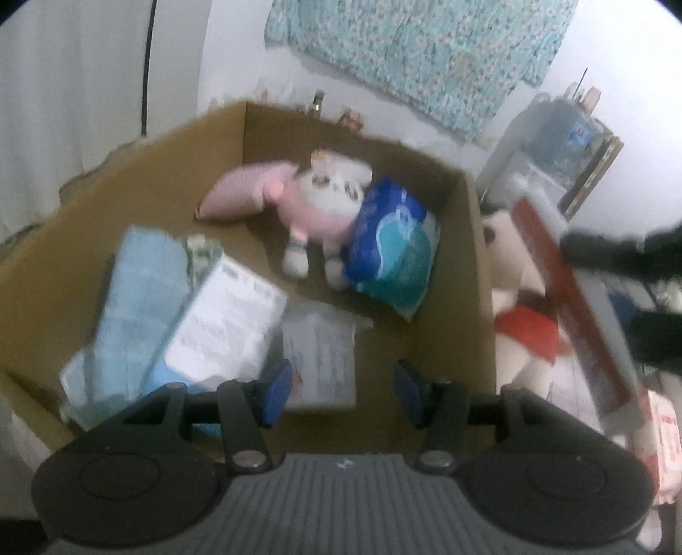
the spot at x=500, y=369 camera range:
0.246 meters
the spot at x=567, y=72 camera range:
0.954 meters
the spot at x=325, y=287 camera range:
0.294 meters
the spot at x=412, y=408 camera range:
0.105 meters
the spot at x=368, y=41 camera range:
1.158 meters
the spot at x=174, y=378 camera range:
0.149 meters
